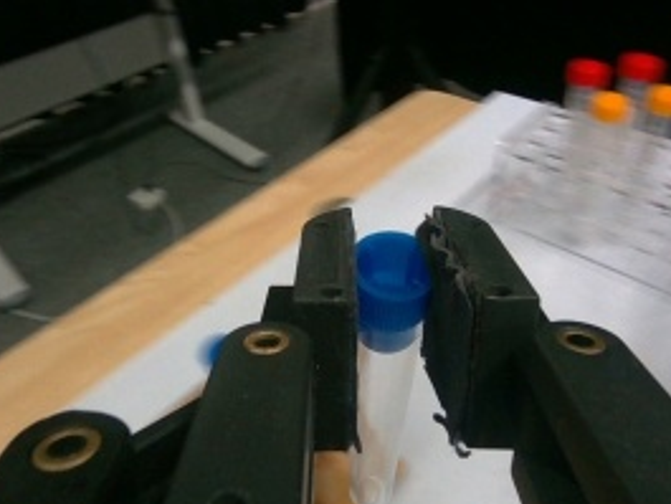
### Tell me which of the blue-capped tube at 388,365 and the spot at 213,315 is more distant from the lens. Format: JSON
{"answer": "spot at 213,315"}

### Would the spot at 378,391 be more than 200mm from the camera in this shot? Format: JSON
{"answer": false}

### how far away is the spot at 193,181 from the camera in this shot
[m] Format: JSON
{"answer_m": 1.612}

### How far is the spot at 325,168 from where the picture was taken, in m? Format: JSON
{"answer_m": 0.552}

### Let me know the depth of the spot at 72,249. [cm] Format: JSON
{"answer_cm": 143.1}

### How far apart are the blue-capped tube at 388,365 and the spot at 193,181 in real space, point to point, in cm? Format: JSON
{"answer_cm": 158.8}

